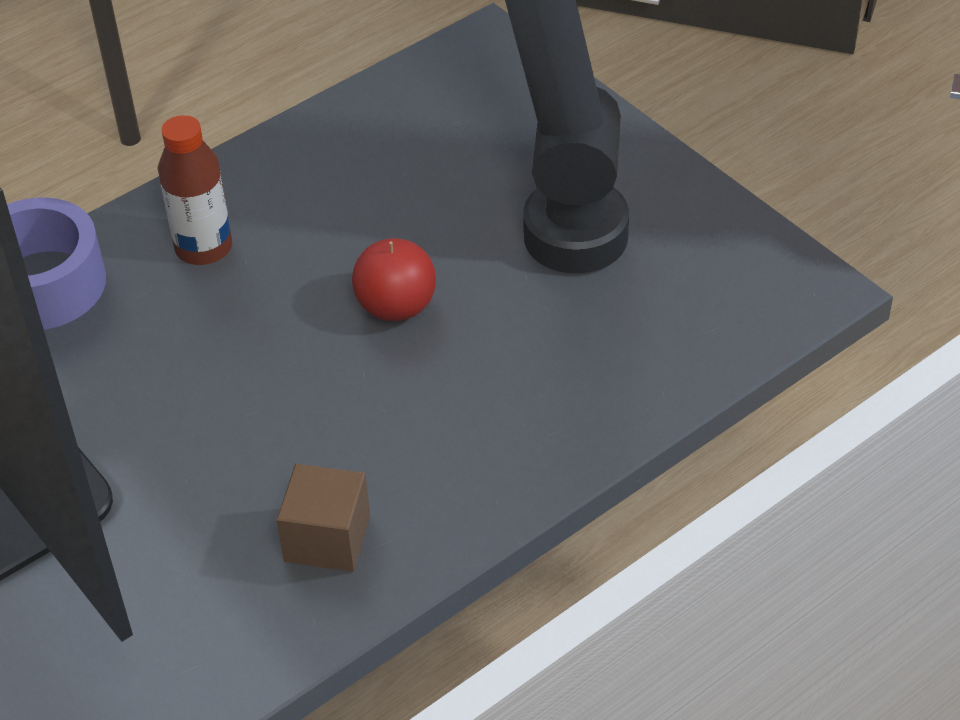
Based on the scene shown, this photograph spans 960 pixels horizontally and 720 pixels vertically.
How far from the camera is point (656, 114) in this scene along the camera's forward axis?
8.428ft

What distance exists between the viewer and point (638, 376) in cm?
143.7

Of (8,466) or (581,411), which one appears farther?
(581,411)

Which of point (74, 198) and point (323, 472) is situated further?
point (74, 198)

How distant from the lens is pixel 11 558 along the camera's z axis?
4.352 feet

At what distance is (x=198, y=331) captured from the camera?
4.863 feet

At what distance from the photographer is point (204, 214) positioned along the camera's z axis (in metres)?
1.494

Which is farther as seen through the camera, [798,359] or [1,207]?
[798,359]

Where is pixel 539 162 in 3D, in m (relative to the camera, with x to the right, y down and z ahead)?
(0.045, -0.150, 1.433)

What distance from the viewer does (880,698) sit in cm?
133.2

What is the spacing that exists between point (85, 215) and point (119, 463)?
22.6cm

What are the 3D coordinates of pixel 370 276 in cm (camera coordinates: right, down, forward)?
(-8.4, -6.4, 144.5)

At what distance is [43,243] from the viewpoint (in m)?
1.541

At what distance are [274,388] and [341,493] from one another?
6.45 inches

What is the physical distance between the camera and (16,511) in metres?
1.354

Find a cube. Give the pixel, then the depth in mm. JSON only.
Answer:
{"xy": [324, 517], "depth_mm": 1291}

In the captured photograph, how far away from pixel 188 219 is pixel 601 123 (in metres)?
0.335

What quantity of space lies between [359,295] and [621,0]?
1350 millimetres
